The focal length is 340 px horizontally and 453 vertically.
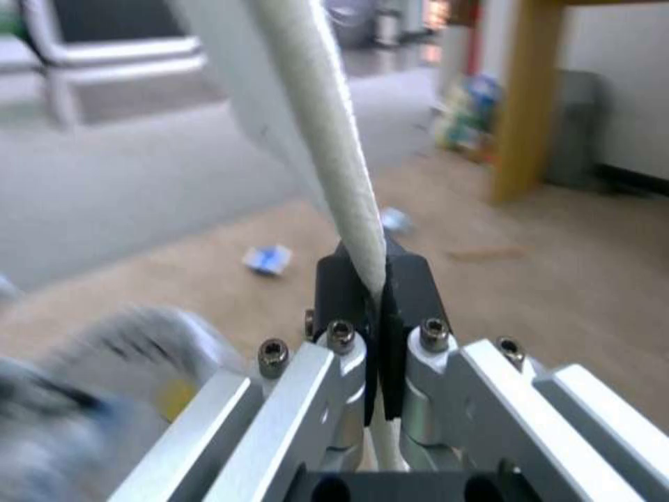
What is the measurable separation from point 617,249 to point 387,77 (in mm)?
3316

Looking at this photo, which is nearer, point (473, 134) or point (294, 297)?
point (294, 297)

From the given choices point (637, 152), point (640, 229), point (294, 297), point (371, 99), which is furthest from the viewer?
point (371, 99)

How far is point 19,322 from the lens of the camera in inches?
37.41

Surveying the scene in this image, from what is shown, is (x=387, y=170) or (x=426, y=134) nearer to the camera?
(x=387, y=170)

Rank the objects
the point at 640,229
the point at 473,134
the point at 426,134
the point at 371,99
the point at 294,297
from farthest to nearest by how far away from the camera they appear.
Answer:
the point at 371,99 > the point at 426,134 > the point at 473,134 > the point at 640,229 > the point at 294,297

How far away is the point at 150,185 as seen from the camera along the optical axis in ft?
5.781

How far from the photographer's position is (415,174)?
171.9 cm

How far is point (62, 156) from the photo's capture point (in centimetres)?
210.8

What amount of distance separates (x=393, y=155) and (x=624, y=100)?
1052mm

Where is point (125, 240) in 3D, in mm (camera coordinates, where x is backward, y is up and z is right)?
(-1352, 29, -853)

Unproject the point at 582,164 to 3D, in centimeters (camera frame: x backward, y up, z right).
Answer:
(-149.0, 28.5, 110.0)

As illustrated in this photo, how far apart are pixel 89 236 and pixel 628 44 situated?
234.4cm

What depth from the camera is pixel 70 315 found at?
0.967 metres

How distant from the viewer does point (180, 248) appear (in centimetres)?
122.4

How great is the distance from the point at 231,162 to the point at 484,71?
151.9cm

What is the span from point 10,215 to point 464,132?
7.412 ft

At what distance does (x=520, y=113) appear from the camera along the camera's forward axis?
1343 millimetres

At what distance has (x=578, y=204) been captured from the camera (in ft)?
4.602

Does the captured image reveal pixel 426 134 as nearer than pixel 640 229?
No

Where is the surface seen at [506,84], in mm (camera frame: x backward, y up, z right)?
(-1246, 462, 637)

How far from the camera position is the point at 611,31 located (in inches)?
57.51

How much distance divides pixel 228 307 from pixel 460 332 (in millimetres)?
645
